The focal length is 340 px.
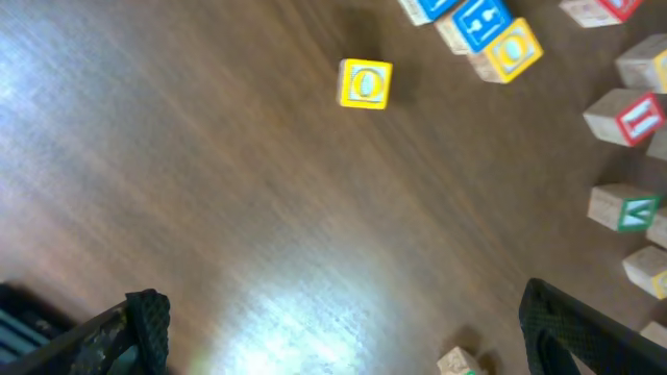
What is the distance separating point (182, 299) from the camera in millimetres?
303

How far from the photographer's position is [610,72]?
266mm

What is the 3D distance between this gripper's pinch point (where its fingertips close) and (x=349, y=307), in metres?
0.24

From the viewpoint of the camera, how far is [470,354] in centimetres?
35.4

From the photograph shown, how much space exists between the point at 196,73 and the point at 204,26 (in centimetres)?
3.2

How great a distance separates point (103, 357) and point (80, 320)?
0.30 m

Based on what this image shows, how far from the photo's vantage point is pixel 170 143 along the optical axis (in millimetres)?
257

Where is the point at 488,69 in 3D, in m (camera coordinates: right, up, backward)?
(0.108, 0.083, -0.235)

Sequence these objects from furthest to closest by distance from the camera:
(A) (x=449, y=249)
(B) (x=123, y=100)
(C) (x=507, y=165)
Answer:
1. (A) (x=449, y=249)
2. (C) (x=507, y=165)
3. (B) (x=123, y=100)

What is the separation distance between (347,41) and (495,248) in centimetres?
22.5

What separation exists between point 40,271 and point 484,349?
424 mm

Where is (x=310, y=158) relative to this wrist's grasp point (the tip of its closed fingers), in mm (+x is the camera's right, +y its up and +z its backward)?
(-17, 57, -174)

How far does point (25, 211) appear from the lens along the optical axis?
26.5 centimetres

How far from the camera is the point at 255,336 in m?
0.32

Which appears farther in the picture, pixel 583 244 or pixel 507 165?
pixel 583 244

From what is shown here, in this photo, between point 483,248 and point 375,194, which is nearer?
point 375,194

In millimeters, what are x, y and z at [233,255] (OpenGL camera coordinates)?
(-86, -58, -292)

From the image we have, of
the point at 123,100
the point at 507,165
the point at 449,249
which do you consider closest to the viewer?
the point at 123,100

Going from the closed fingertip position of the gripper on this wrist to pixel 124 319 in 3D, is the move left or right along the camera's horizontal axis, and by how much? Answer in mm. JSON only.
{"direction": "left", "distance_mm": 47}

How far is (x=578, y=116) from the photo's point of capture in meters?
0.28

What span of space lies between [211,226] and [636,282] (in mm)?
408

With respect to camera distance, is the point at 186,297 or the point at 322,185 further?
the point at 186,297

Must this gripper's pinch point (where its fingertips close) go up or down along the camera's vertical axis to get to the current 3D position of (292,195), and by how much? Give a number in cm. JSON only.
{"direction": "up", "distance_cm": 2.8}

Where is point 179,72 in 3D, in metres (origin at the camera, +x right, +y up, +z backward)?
(-0.110, 0.083, -0.241)

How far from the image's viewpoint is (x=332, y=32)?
0.24 m

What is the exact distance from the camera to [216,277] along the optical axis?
0.30 m

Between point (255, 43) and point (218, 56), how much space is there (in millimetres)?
28
